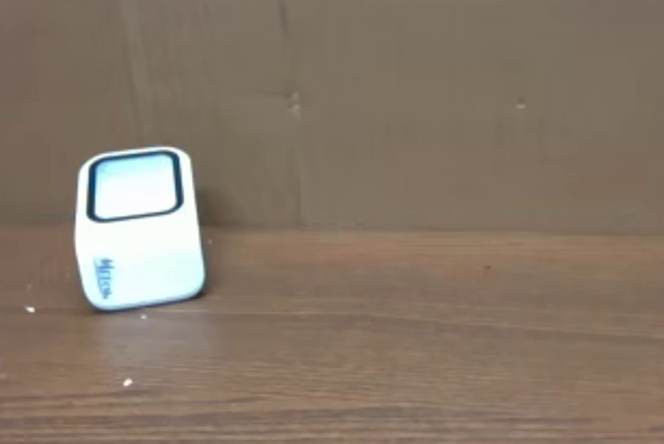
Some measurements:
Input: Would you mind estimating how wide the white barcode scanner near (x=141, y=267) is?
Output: 0.089 m
